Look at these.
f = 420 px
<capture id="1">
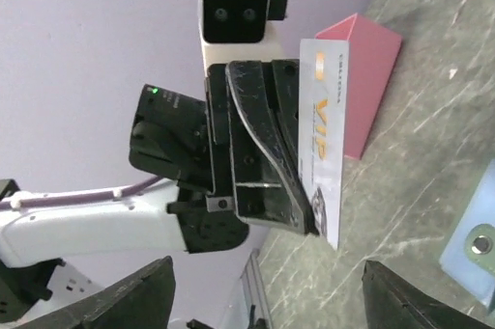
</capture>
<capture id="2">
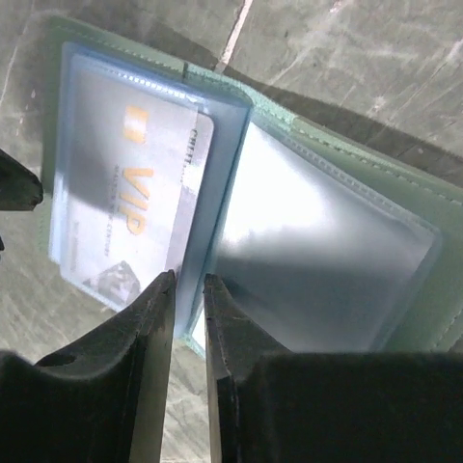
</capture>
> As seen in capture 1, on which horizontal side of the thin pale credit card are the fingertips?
Left
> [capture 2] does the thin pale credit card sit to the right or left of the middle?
Left
